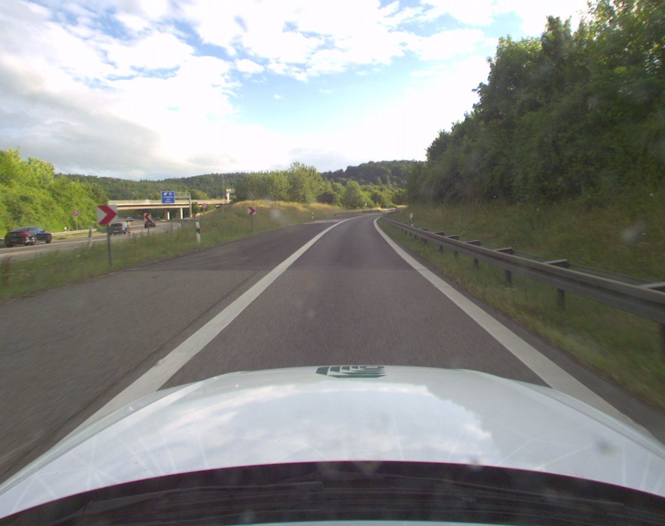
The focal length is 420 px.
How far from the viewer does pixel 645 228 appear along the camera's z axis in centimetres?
1003

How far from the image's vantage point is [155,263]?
40.3ft

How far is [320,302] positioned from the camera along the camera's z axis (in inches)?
276

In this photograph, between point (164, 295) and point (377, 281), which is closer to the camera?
point (164, 295)

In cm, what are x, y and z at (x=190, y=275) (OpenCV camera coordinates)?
(-329, 26, 999)

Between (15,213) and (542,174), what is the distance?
5777 cm

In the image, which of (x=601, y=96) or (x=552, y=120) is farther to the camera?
(x=552, y=120)

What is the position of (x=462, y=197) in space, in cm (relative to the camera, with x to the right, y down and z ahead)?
(957, -472, 2992)

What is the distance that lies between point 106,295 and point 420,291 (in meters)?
5.74

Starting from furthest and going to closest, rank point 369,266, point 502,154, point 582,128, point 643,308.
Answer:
1. point 502,154
2. point 582,128
3. point 369,266
4. point 643,308

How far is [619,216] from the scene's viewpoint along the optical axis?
37.1 feet

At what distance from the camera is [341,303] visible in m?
6.93

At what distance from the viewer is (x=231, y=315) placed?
6277mm

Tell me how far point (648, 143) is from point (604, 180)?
164 centimetres

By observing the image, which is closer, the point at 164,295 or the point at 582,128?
the point at 164,295

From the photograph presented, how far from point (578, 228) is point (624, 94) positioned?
21.6 ft

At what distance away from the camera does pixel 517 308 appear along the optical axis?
6.08 meters

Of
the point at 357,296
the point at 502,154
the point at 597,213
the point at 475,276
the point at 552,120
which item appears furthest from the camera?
the point at 502,154

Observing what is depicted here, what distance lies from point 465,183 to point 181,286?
26.9 m

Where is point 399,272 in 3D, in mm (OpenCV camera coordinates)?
(1601, 203, 9895)

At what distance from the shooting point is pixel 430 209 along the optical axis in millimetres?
36709

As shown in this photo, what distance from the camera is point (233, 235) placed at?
2382 cm

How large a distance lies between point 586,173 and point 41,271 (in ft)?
58.0
